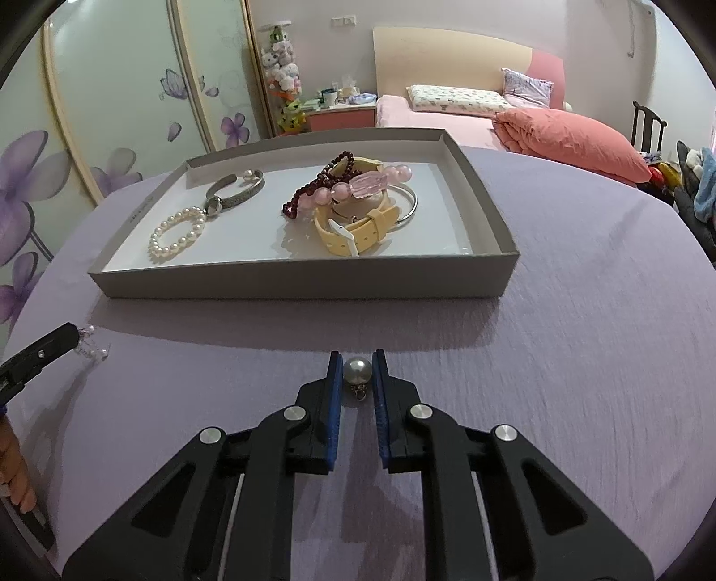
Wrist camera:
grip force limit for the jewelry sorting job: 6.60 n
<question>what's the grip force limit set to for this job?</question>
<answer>the grip force limit is 6.60 n.</answer>
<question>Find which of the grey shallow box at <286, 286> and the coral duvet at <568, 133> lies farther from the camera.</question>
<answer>the coral duvet</answer>
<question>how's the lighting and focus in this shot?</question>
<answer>it's evenly lit and mostly clear, with a slightly smoothed look and dark rounded corners from the wide lens.</answer>
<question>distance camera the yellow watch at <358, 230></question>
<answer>0.16 m</answer>
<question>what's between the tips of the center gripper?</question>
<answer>a small grey pearl piece</answer>
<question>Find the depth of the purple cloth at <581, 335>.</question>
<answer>0.12 m</answer>
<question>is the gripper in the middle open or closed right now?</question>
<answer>nearly closed, small gap</answer>
